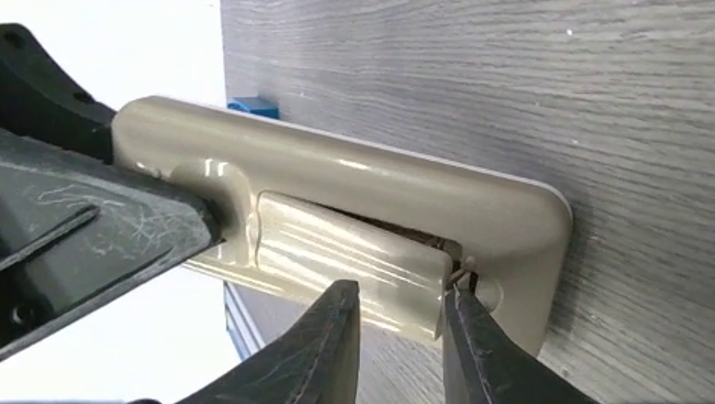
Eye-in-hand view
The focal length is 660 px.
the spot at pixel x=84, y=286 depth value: 7.7in
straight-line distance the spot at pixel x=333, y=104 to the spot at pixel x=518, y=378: 10.0in
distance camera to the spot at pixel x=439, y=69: 8.6in
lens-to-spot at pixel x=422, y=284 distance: 6.1in
